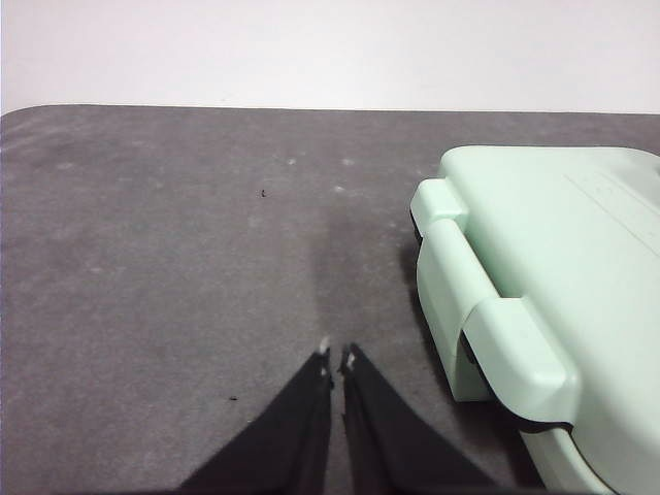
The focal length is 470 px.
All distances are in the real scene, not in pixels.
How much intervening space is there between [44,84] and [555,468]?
0.724 meters

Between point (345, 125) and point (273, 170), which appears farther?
point (345, 125)

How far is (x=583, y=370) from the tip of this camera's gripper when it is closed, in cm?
9.9

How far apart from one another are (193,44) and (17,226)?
354 mm

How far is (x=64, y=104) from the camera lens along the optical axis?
2.135ft

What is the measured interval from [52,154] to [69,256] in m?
0.216

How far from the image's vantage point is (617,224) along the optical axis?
24.6 centimetres

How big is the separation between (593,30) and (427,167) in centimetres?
36.6

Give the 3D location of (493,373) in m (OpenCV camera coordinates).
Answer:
(0.062, 0.050, 0.187)

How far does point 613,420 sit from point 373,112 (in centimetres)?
59.1

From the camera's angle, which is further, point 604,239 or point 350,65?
point 350,65

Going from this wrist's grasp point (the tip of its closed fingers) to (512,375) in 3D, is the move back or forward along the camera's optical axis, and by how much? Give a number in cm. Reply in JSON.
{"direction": "forward", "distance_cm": 5.5}

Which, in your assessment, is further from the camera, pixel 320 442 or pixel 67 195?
pixel 67 195

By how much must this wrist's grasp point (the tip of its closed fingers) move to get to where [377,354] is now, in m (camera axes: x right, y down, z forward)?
(0.023, 0.035, 0.161)

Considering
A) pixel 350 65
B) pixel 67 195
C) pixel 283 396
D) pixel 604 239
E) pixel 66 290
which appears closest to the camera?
pixel 283 396

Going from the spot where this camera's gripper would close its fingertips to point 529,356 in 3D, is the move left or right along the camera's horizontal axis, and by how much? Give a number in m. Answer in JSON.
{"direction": "right", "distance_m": 0.072}

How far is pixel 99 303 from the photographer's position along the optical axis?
1.020ft

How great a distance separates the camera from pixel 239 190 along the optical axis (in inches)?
18.04

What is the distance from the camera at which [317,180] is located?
484 mm

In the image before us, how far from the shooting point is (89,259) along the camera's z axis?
352mm

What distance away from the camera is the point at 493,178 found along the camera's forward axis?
292 millimetres

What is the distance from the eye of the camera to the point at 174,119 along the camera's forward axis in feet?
2.053

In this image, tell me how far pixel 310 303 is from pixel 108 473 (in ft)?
0.496

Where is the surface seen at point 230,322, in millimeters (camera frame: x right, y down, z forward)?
(-69, 48, 302)

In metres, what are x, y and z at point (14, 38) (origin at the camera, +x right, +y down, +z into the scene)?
(-0.413, -0.268, 0.597)

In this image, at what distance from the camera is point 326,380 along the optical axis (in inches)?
4.04

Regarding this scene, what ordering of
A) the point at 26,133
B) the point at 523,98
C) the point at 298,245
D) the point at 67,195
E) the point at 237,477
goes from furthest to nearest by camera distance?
the point at 523,98, the point at 26,133, the point at 67,195, the point at 298,245, the point at 237,477
